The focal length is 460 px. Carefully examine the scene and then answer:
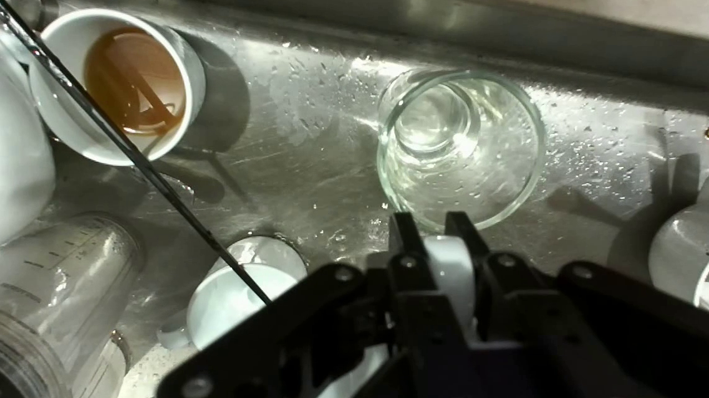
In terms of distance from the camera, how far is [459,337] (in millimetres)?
87

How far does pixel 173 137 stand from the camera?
0.27 meters

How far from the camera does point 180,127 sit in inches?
10.61

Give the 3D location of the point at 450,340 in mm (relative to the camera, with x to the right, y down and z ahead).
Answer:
(18, 27, 86)

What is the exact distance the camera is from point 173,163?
0.35 m

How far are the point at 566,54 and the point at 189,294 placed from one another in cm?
33.8

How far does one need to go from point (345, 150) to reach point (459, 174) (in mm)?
93

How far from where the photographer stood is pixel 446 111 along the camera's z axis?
0.33m

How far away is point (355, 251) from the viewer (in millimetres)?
384

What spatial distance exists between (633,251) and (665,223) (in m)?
0.04

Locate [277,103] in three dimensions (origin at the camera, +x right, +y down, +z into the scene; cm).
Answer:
(-5.7, -7.0, 33.7)

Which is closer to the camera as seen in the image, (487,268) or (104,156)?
(487,268)

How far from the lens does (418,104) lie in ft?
1.08

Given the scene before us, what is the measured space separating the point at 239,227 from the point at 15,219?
0.15 m

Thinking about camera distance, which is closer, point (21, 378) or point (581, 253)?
point (21, 378)

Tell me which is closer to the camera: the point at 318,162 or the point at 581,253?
the point at 318,162

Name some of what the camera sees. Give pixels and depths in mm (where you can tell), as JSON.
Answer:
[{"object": "drinking glass", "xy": [460, 157]}, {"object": "dark stick", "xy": [167, 190], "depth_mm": 277}]

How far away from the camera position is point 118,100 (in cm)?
30.7
